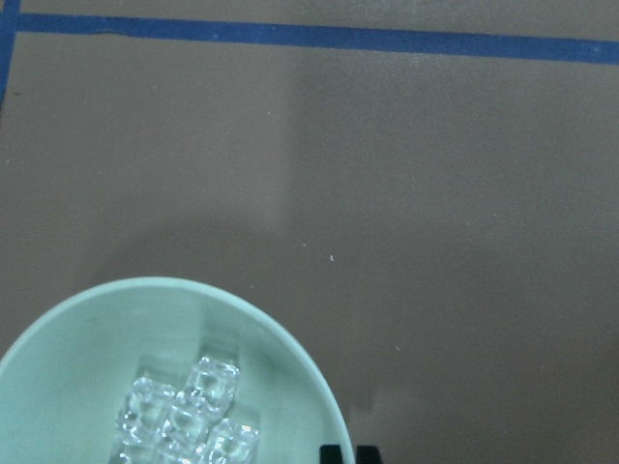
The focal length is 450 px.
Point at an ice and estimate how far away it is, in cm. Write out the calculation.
Pixel: (214, 379)
Endpoints: (189, 374), (233, 396)
Apparent size = sqrt((233 - 189)^2 + (396 - 374)^2) = 49 px
True size ≈ 2.1 cm
Depth = focal length * true size / apparent size = 450 * 2.1 / 49 = 19.3 cm
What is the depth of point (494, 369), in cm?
18.7
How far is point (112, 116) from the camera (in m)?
0.217
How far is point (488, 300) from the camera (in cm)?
18.9
